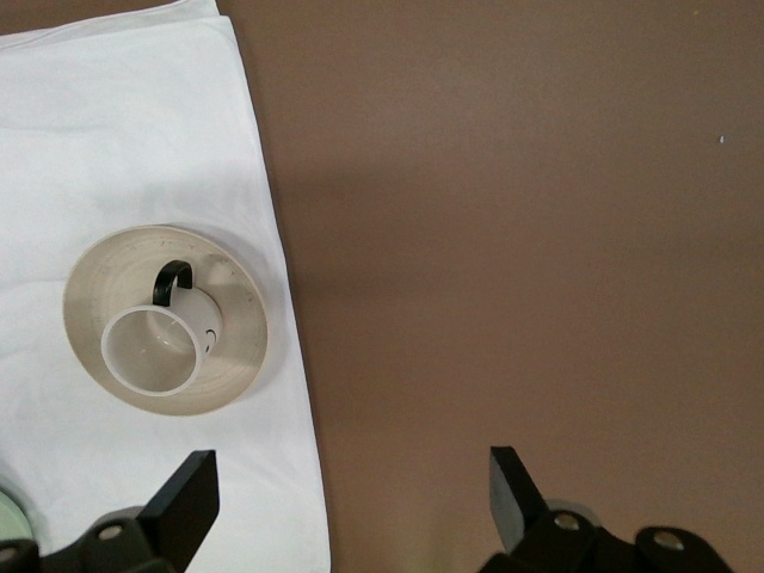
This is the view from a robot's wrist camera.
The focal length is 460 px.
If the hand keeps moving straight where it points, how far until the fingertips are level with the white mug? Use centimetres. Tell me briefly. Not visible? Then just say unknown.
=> Around 35.8cm to go.
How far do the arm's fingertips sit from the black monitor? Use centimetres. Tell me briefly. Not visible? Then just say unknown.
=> unknown
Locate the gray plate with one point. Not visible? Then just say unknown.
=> x=239, y=336
